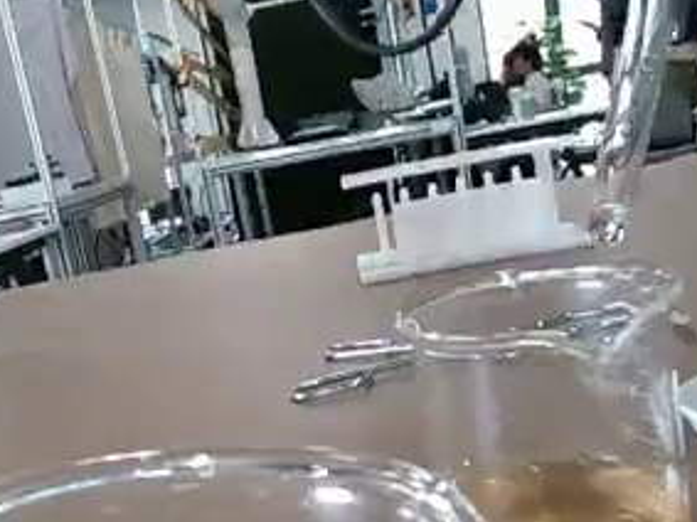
the surface at (208, 491) camera distance ... 5.8 in
the surface at (156, 350) distance from lens ... 30.0 in
the surface at (658, 185) distance from lens ... 45.4 in
3D distance between the surface at (346, 409) and the surface at (156, 350) ... 11.2 in
